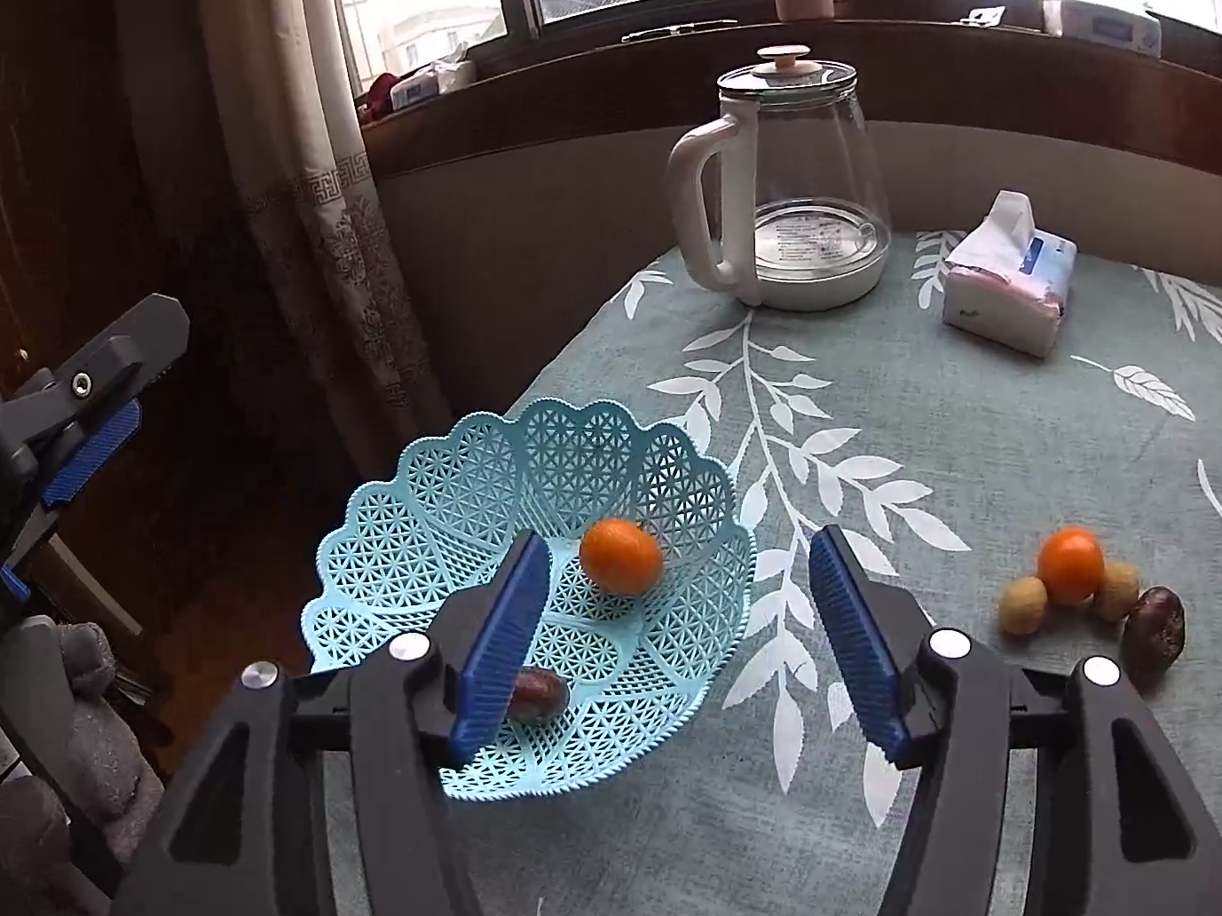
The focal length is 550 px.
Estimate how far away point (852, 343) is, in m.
0.391
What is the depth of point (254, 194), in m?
0.736
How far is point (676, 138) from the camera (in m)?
0.616
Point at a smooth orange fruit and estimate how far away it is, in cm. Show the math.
Location: (622, 558)
Edge pixels: (585, 535), (656, 581)
Size in pixels = √((656 - 585)² + (581 - 535)²) = 85 px
Actual size ≈ 3.9 cm
Distance from the camera = focal length · actual size / size in pixels = 550 · 3.9 / 85 = 25.2 cm
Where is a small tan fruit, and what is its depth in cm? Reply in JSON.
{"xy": [1027, 598], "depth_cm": 20.1}
